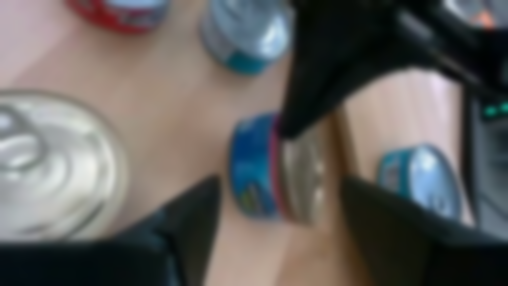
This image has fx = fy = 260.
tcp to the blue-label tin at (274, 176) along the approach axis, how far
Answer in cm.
It's 4.0 centimetres.
